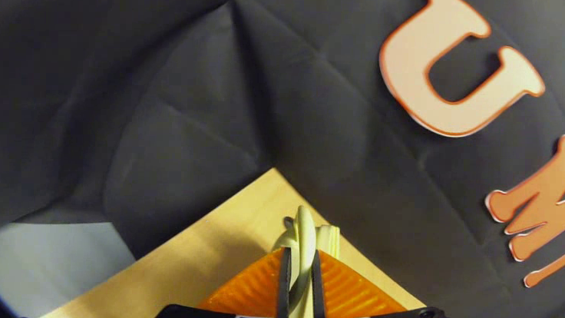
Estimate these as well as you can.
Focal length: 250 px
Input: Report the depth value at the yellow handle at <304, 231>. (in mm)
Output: Its depth is about 150 millimeters.
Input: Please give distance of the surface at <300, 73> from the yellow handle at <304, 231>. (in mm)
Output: About 538 millimeters, straight-line.
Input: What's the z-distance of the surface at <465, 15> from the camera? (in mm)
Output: 339 millimeters or so.
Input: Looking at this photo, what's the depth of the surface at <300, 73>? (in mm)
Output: Approximately 595 millimeters.
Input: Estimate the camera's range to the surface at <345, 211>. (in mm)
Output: Estimated at 696 millimeters.
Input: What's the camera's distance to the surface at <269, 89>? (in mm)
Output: The surface at <269, 89> sits about 665 millimeters away.
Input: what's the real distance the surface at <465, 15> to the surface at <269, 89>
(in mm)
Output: Roughly 563 millimeters.
